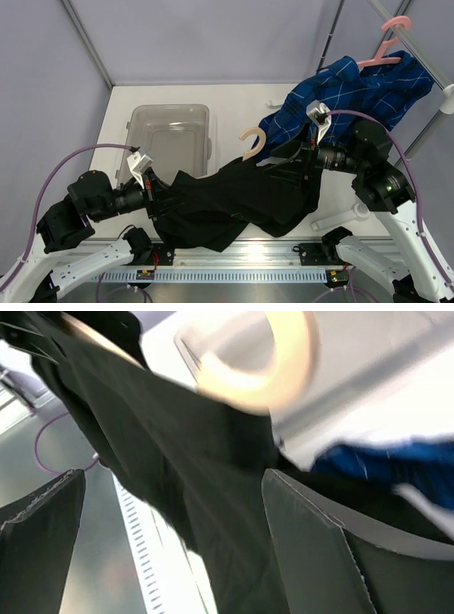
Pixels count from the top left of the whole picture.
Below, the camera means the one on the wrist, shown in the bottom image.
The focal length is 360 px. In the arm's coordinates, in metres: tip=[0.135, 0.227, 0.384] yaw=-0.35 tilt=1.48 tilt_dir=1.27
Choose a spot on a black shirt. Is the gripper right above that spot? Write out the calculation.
Black shirt: at (182, 447)
Where the gripper would land: (314, 597)
Error right in the image ≈ -0.016 m
Error up in the image ≈ 0.039 m
Image right, in the arm's axes = (cos(yaw), sin(yaw)) = (cos(-0.35), sin(-0.35)) = (0.939, -0.343)
Image up, in the arm's axes = (-sin(yaw), cos(yaw)) = (0.343, 0.939)
Move = error right · image right + error up · image up = -0.016 · (0.939, -0.343) + 0.039 · (0.343, 0.939) = (-0.002, 0.042) m
Target = tip + move = (0.135, 0.227) + (-0.002, 0.042) = (0.133, 0.269) m
Distance to move = √((-0.002)² + 0.042²) = 0.042 m
Lined up (within 0.02 m)? 0.042 ≥ 0.02, so no
